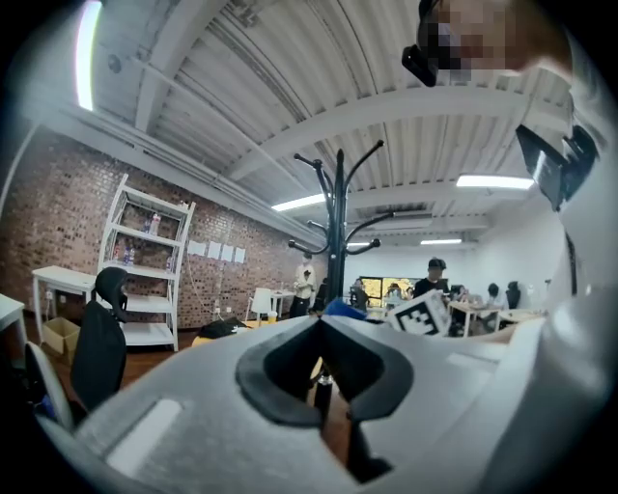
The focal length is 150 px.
the pole at (337, 232) depth estimate	38 cm.
camera range to the surface at (237, 214)	262 cm.
the surface at (434, 307) range from camera	16 cm.
